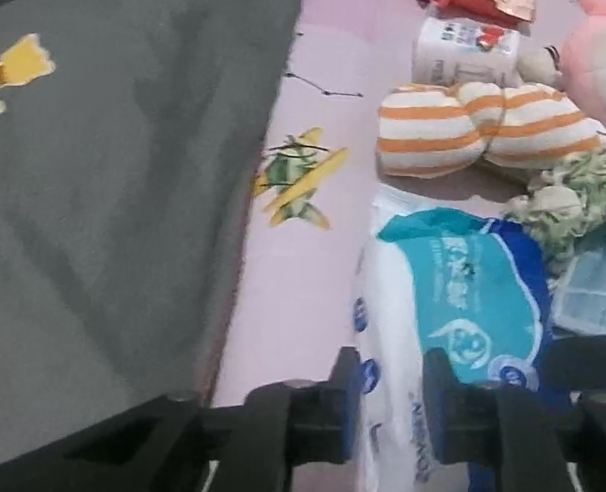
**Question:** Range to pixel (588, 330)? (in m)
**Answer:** approximately 0.209m

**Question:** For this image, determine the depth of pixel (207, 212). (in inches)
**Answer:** approximately 9.3in

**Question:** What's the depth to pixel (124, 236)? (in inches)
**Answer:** approximately 7.8in

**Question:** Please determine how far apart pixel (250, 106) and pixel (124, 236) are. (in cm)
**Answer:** approximately 11.6cm

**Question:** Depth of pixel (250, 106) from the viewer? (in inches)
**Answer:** approximately 11.1in

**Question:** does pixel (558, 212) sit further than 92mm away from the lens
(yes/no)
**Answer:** yes

